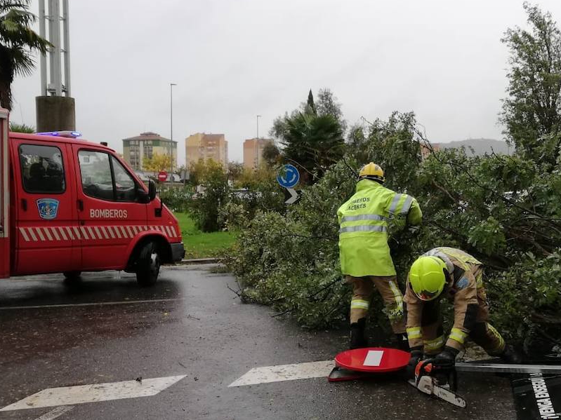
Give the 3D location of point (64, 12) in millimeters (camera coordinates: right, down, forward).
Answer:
(-4621, -4205, 14848)

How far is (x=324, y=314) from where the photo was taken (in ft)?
25.0

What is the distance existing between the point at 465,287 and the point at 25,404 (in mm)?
3483

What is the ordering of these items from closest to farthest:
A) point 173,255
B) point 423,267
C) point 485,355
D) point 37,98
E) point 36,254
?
point 423,267, point 485,355, point 36,254, point 173,255, point 37,98

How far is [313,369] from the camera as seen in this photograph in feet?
19.6

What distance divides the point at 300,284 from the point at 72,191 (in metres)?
3.69

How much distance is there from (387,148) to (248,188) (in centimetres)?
1109

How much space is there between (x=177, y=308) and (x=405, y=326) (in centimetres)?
382

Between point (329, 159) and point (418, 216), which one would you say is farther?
point (329, 159)

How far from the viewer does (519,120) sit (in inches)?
952

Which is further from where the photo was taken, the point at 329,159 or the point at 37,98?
the point at 37,98

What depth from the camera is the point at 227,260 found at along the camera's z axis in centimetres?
1264

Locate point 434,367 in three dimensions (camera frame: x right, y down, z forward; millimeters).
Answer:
(1179, 1201, 5010)

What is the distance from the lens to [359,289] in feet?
21.5

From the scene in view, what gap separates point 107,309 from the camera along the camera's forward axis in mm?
9017

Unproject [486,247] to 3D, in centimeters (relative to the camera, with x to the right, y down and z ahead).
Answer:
(196, 36, 628)

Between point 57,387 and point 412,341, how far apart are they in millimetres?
2949

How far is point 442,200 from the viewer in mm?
7070

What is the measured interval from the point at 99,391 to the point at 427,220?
3674 millimetres

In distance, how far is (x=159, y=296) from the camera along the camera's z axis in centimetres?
1010

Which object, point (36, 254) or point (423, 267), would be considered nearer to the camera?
point (423, 267)

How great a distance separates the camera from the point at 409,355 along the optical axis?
5648mm

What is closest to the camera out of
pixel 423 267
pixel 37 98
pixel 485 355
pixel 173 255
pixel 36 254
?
pixel 423 267
